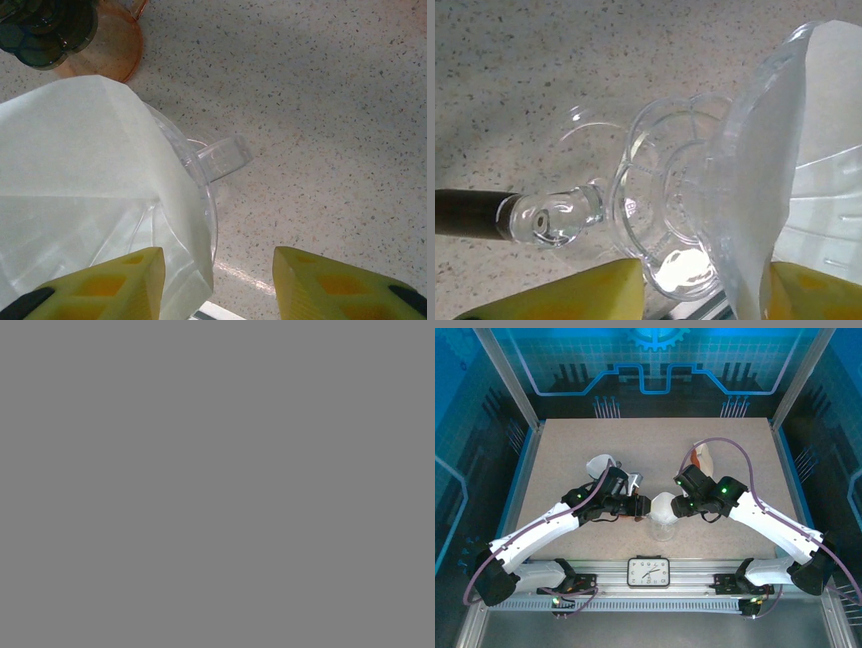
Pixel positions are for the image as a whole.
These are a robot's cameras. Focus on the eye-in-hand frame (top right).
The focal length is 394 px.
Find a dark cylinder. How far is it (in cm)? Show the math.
Pixel: (462, 213)
Endpoints: (464, 236), (468, 190)
Size in pixels = √((468 - 464)² + (236 - 190)²) = 46 px
Physical size ≈ 2.0 cm
Distance from the camera = focal length · physical size / size in pixels = 394 · 2.0 / 46 = 17.1 cm
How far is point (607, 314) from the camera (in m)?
0.065
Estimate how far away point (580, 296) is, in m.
0.071
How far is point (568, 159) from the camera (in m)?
0.262
